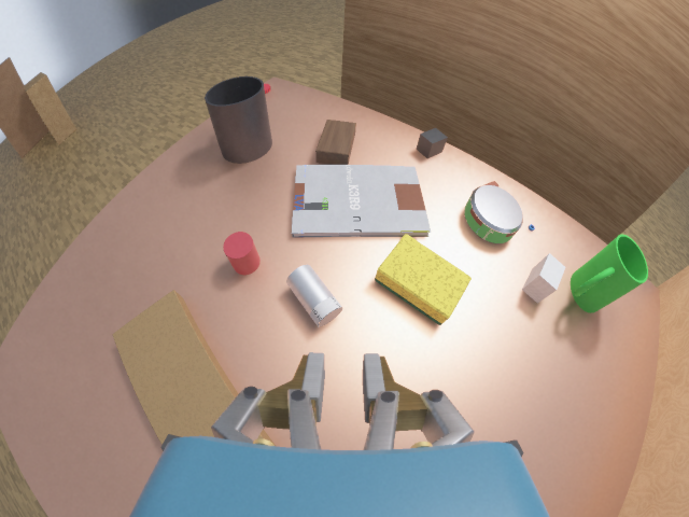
camera-to-battery located at (313, 295) distance: 30.5 centimetres
camera proximity the cylinder located at (241, 252) vs the can located at (493, 214): the cylinder
farther from viewpoint the block located at (544, 278) vs the box located at (174, 371): the block
estimated depth of the book located at (357, 201): 39.5 centimetres
the sponge located at (423, 279) observed depth: 32.3 centimetres
deeper of pixel (39, 259) and pixel (628, 295): pixel (39, 259)
viewer distance to pixel (362, 79): 79.5 centimetres
